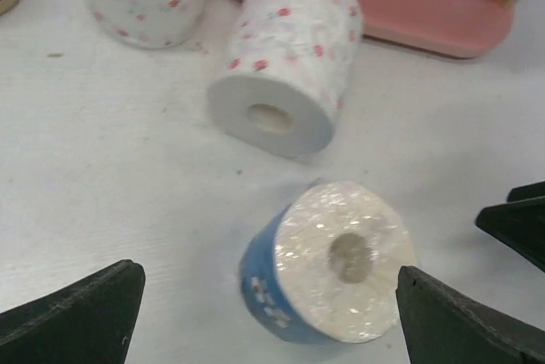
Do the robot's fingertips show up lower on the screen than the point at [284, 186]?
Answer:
yep
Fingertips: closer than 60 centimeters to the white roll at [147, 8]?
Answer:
yep
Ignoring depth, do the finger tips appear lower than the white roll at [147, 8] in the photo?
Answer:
yep
